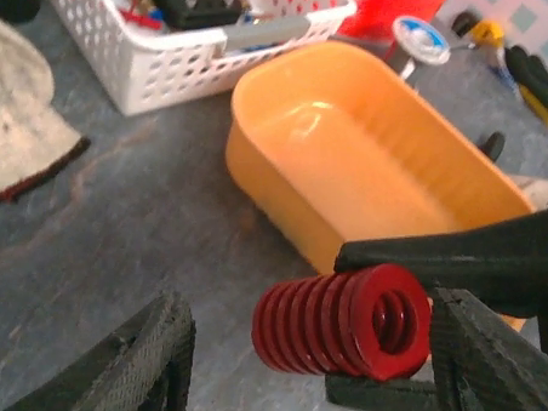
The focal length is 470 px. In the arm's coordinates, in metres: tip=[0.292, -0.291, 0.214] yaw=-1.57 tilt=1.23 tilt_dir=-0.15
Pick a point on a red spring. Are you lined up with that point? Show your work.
Red spring: at (358, 324)
Where the gripper would land if lowered straight down: below the image
Error right in the image ≈ 0.013 m
Error up in the image ≈ 0.009 m
Image right, in the arm's axes = (cos(yaw), sin(yaw)) = (cos(-1.57), sin(-1.57)) = (0.001, -1.000)
Image up, in the arm's axes = (-sin(yaw), cos(yaw)) = (1.000, 0.001)
Move = error right × image right + error up × image up = 0.013 × (0.001, -1.000) + 0.009 × (1.000, 0.001) = (0.009, -0.013) m
New position = tip + move = (0.292, -0.291) + (0.009, -0.013) = (0.301, -0.304) m
Length of the move = √(0.009² + (-0.013)²) = 0.016 m
Lined up (within 0.02 m)? 0.016 < 0.02, so yes
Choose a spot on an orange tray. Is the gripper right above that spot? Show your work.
Orange tray: at (338, 150)
Where the gripper would land if lowered straight down: below the image
Error right in the image ≈ 0.088 m
Error up in the image ≈ 0.256 m
Image right, in the arm's axes = (cos(yaw), sin(yaw)) = (cos(-1.57), sin(-1.57)) = (0.001, -1.000)
Image up, in the arm's axes = (-sin(yaw), cos(yaw)) = (1.000, 0.001)
Move = error right × image right + error up × image up = 0.088 × (0.001, -1.000) + 0.256 × (1.000, 0.001) = (0.256, -0.088) m
New position = tip + move = (0.292, -0.291) + (0.256, -0.088) = (0.548, -0.379) m
Length of the move = √(0.256² + (-0.088)²) = 0.271 m
Lined up (within 0.02 m)? 0.271 ≥ 0.02, so no
